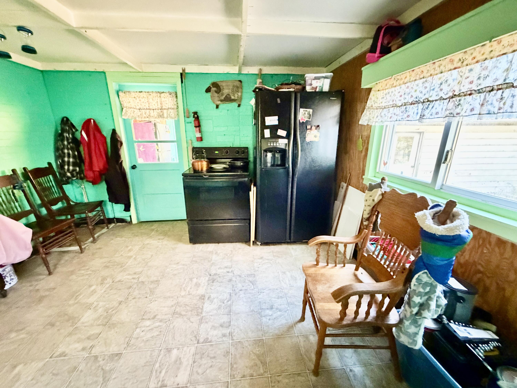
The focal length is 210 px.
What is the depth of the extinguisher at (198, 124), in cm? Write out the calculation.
Edge pixels: (195, 111), (199, 141)
Actual size ≈ 42.2 cm
Size in pixels = √((199 - 195)² + (141 - 111)²) = 30 px
Depth = focal length × actual size / size in pixels = 210 × 42.2 / 30 = 295.4 cm
